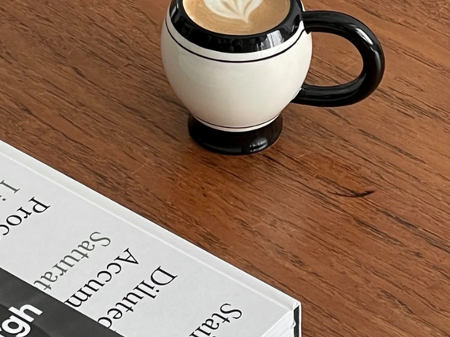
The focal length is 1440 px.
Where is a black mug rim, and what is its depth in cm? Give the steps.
Pixel: (236, 39)
Opposite edges: (171, 19), (301, 21)
Span in pixels = √((301 - 171)² + (21 - 19)²) = 130 px
True span ≈ 7.4 cm
Depth = focal length × true span / span in pixels = 1440 × 7.4 / 130 = 82.0 cm
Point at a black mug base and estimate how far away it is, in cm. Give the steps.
Pixel: (235, 138)
Opposite edges: (192, 137), (278, 137)
Span in pixels = 278 - 192 = 86 px
True span ≈ 5.2 cm
Depth = focal length × true span / span in pixels = 1440 × 5.2 / 86 = 87.1 cm
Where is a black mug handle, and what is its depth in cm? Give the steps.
Pixel: (365, 53)
Opposite edges: (343, 105), (346, 14)
Span in pixels = √((346 - 343)² + (105 - 14)²) = 91 px
True span ≈ 5.4 cm
Depth = focal length × true span / span in pixels = 1440 × 5.4 / 91 = 85.5 cm
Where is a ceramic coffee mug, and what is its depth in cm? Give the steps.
Pixel: (253, 56)
Opposite edges: (161, 47), (383, 69)
Span in pixels = √((383 - 161)² + (69 - 47)²) = 223 px
True span ≈ 13.0 cm
Depth = focal length × true span / span in pixels = 1440 × 13.0 / 223 = 83.9 cm
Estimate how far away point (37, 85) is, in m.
0.92
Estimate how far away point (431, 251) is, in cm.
83.5
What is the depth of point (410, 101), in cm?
91.6
